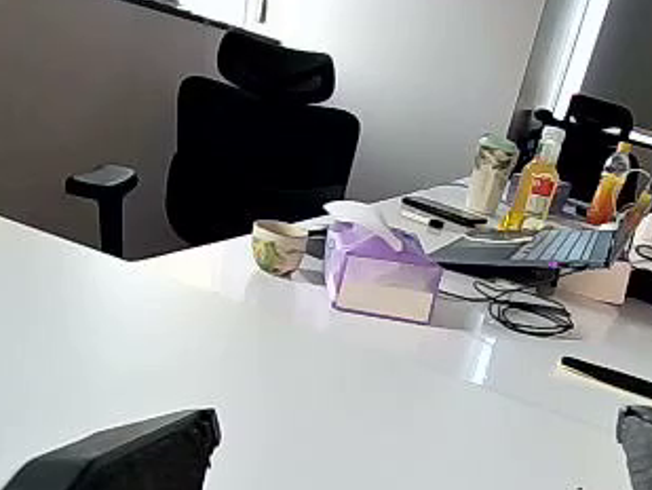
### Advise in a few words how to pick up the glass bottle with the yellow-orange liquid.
Grip the body firmly and keep it upright.

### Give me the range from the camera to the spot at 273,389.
~422 mm

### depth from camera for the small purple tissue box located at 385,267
~592 mm

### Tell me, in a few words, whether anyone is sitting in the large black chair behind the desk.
No, it's empty.

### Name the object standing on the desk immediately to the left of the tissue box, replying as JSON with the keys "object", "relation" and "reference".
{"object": "patterned cup", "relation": "next to", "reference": "tissue box"}

